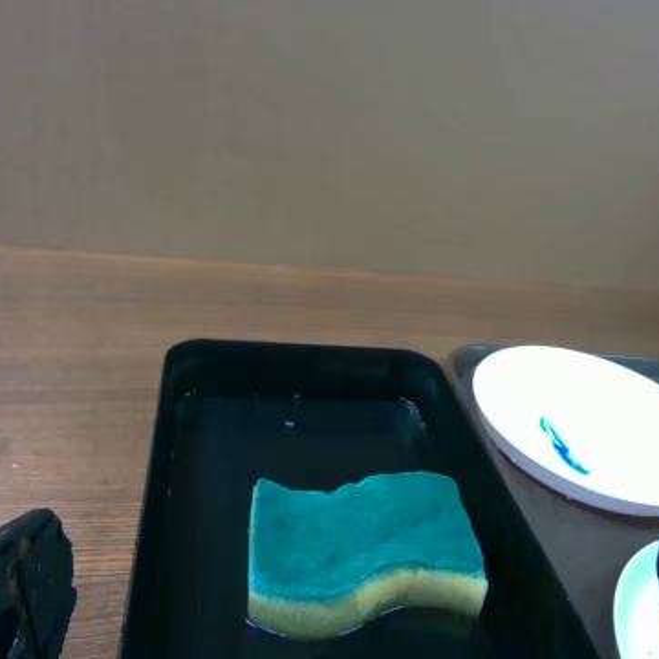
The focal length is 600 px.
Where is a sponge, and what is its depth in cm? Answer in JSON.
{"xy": [367, 550], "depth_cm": 27.6}
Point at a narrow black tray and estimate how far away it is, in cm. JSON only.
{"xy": [313, 418], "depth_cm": 40.3}
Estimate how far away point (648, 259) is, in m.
0.733
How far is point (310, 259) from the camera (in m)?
0.628
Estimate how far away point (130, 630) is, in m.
0.229
